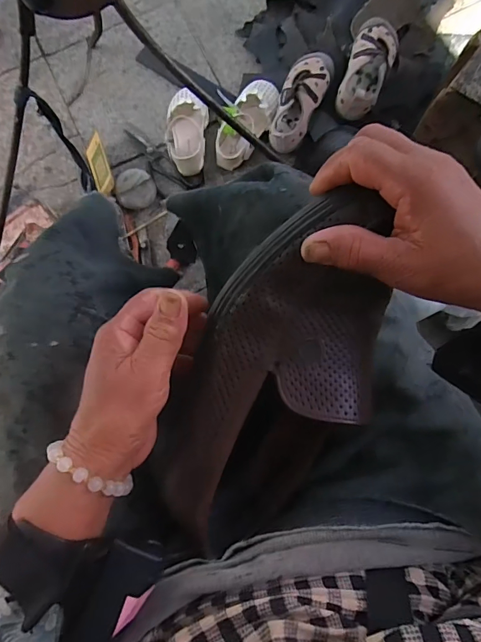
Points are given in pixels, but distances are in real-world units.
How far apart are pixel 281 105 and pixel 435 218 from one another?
636 millimetres

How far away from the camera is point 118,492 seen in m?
0.253

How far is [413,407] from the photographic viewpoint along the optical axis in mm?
317

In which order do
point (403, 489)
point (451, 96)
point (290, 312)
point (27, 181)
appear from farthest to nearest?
point (27, 181) > point (451, 96) > point (403, 489) > point (290, 312)

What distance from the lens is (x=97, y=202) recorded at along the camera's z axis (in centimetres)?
45.7

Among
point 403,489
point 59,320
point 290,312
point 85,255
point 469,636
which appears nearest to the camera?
point 469,636

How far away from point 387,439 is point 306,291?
0.134 m

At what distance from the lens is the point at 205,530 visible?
276 millimetres

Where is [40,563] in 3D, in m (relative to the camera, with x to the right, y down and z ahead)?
(-0.104, 0.126, 0.219)

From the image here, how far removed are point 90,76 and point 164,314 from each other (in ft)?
2.599

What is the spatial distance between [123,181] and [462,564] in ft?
2.428

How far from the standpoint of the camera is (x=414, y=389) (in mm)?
319

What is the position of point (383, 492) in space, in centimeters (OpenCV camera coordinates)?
(10.0, 12.0, 29.5)

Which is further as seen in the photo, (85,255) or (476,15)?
(476,15)

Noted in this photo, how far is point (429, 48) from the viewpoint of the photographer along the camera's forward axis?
78.8 centimetres

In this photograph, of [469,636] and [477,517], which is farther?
[477,517]

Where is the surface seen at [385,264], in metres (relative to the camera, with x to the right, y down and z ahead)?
(0.079, -0.031, 0.229)

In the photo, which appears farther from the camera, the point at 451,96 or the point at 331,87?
the point at 331,87

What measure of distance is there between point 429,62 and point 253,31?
345 mm

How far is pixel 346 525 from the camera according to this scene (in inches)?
10.83

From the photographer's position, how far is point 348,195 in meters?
0.246

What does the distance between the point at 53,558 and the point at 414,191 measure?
26.9cm

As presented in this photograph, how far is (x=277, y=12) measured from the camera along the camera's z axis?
828 mm
